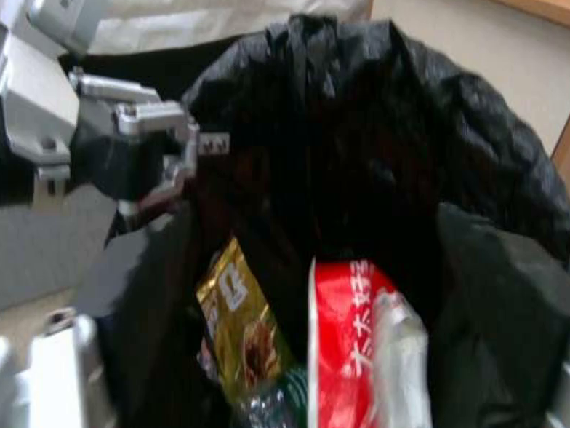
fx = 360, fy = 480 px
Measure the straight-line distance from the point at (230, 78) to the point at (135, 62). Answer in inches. 16.5 in
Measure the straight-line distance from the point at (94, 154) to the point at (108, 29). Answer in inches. 15.5 in
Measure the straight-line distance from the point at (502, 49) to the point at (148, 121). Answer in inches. 18.3 in
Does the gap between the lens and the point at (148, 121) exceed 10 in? no
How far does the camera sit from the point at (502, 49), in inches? 18.0 in
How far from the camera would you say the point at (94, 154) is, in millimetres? 178 mm
